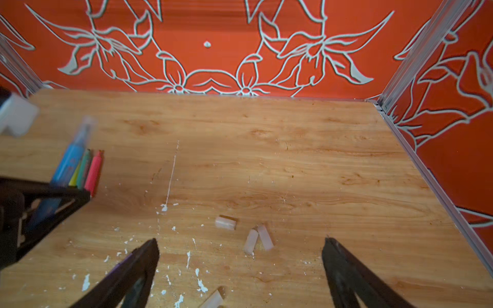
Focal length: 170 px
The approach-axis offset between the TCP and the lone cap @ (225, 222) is 16 cm.
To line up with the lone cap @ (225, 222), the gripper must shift left.
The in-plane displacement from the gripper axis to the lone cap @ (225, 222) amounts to 2 cm to the left and 16 cm down.
